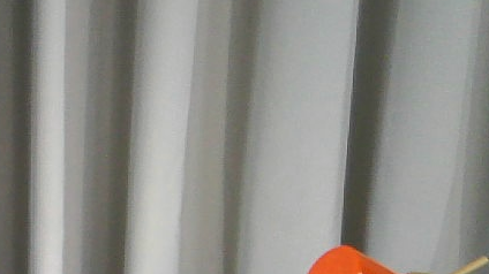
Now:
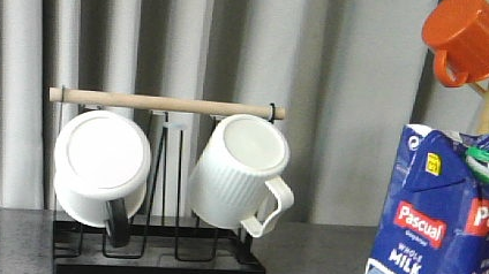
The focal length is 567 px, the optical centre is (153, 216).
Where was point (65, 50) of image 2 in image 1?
out of view
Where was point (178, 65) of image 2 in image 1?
out of view
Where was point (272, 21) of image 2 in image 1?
[149, 259]
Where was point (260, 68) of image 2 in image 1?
out of view
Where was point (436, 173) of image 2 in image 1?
out of view
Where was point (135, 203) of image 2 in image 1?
out of view
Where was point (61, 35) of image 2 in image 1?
out of view
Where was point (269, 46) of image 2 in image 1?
out of view
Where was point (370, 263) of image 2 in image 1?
out of view
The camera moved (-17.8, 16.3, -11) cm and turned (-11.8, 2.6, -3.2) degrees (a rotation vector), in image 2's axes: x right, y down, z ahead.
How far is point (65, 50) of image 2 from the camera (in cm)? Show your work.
Match in image 1: out of view, so can't triangulate
Estimated depth ≈ 67.1 cm
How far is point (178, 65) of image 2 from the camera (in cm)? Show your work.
Match in image 1: out of view, so can't triangulate
Estimated depth ≈ 71.3 cm
